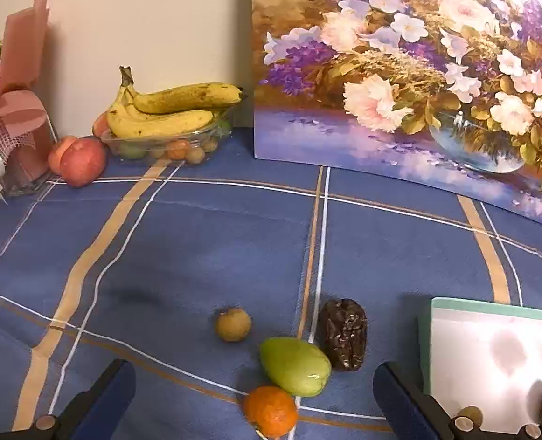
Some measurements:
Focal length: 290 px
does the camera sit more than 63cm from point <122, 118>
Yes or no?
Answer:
No.
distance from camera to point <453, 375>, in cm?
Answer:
Roughly 17cm.
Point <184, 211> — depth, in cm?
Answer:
Roughly 31cm.
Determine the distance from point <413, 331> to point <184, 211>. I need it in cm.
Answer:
Roughly 26cm.
